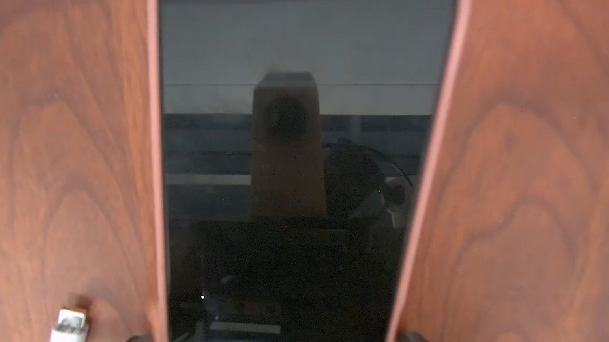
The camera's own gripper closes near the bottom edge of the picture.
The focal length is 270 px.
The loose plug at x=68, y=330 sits 9.8 centimeters from the camera.
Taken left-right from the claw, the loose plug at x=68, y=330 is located 7.7 centimeters left.
